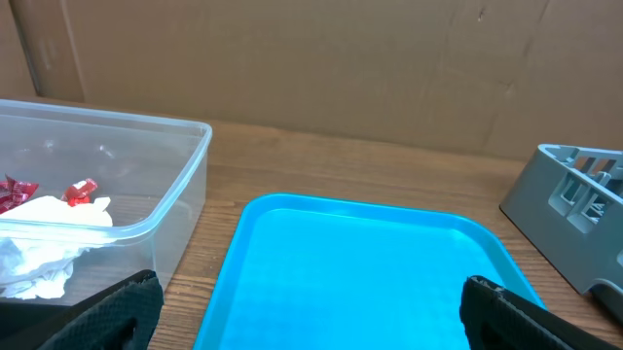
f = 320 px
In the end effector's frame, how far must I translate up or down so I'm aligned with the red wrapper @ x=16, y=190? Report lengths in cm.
Move 7.8 cm down.
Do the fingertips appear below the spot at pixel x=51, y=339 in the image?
No.
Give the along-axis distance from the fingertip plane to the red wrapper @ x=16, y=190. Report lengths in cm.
The red wrapper @ x=16, y=190: 20.4 cm.
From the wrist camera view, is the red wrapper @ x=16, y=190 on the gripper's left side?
yes
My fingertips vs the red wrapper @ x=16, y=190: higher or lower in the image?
The fingertips are lower in the image.
